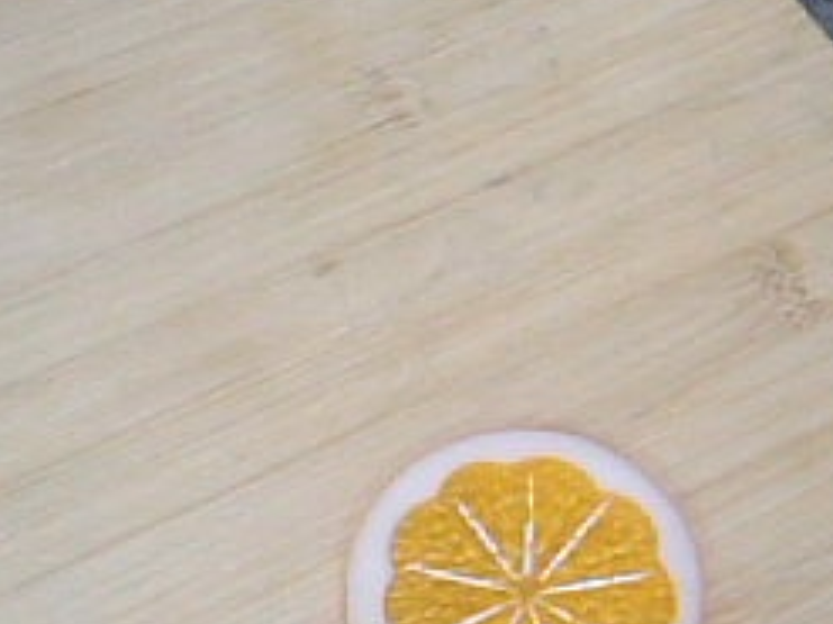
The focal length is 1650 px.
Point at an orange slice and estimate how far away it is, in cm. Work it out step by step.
Position in the image: (527, 575)
Edges: (349, 600), (699, 600)
Size in the image = 699 - 349 = 350 px
Real size ≈ 5.8 cm
Distance from the camera = focal length * real size / size in the image = 1650 * 5.8 / 350 = 27.3 cm
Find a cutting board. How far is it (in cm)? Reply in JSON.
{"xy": [295, 133], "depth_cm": 33.0}
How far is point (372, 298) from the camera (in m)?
0.308
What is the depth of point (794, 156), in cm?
33.2
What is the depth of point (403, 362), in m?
0.300
